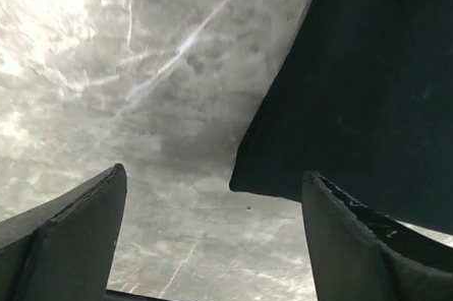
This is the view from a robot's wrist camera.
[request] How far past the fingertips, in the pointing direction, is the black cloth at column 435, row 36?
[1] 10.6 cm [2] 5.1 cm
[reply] [2] 5.1 cm
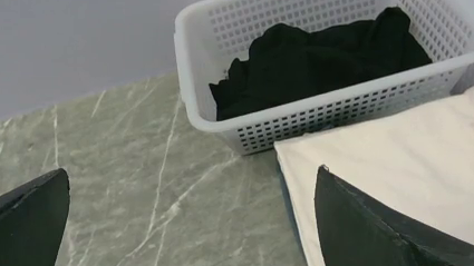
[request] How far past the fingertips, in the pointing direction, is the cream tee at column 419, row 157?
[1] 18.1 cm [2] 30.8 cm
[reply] [1] 18.1 cm
